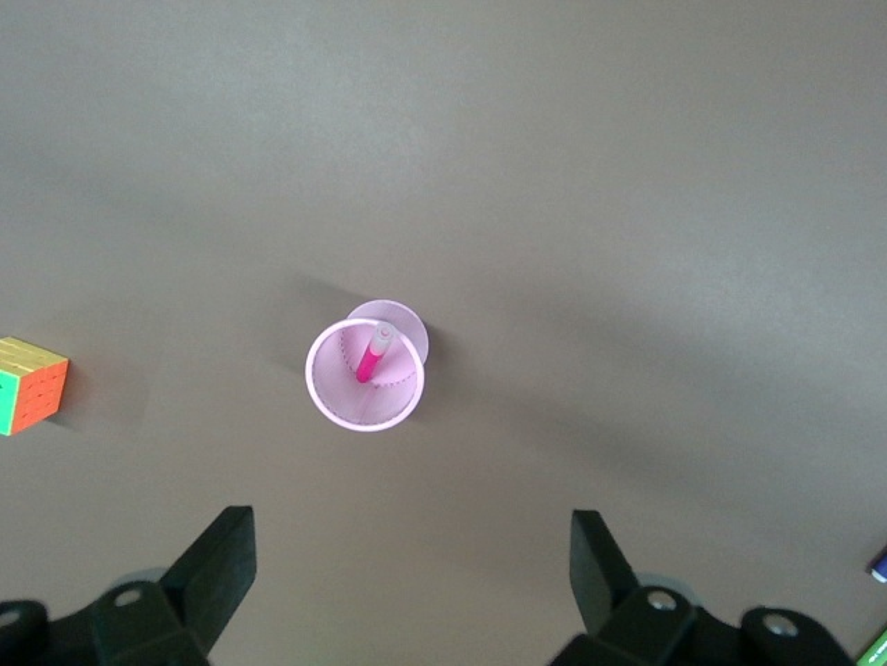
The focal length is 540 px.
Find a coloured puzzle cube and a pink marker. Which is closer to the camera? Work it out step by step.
Coloured puzzle cube: at (32, 371), depth ≈ 47.0 cm
Pink marker: at (383, 336), depth ≈ 38.5 cm
Depths: 38.5 < 47.0
Answer: pink marker
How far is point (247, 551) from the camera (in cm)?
14.8
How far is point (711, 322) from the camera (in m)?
0.484
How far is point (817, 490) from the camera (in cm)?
52.2
